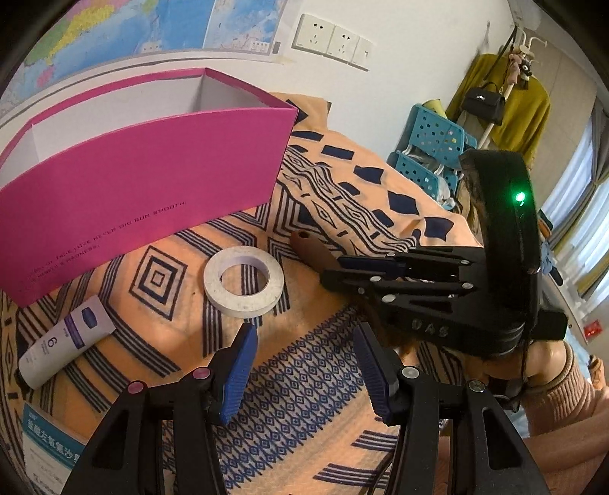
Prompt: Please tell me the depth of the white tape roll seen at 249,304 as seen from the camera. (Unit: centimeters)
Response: 15.1 centimeters.

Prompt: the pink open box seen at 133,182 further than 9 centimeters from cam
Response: Yes.

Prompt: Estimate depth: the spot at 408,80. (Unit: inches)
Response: 20.7 inches.

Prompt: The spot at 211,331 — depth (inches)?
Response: 5.6 inches.

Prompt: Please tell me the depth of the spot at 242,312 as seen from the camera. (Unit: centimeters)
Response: 14.8 centimeters.

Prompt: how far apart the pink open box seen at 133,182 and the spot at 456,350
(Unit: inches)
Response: 8.7 inches.

